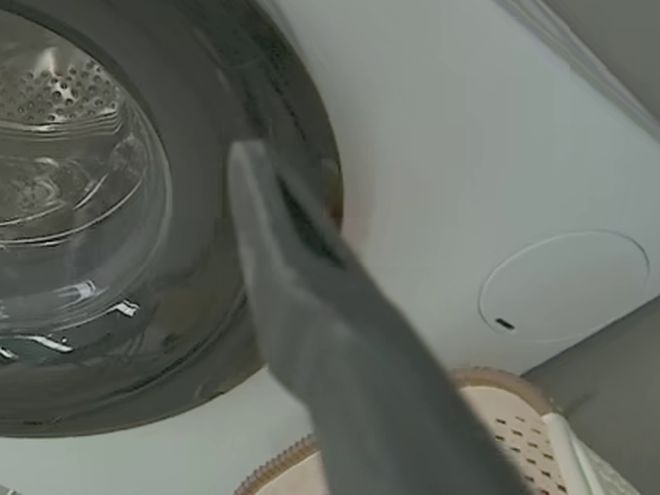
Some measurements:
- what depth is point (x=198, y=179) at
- 468 mm
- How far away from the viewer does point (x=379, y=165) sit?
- 525 mm
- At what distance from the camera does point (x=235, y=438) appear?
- 712 mm
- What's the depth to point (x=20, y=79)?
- 485 mm
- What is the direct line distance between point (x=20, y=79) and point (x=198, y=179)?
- 145 mm
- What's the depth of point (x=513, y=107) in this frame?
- 513 mm
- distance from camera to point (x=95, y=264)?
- 584 mm
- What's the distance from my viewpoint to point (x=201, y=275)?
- 524 mm
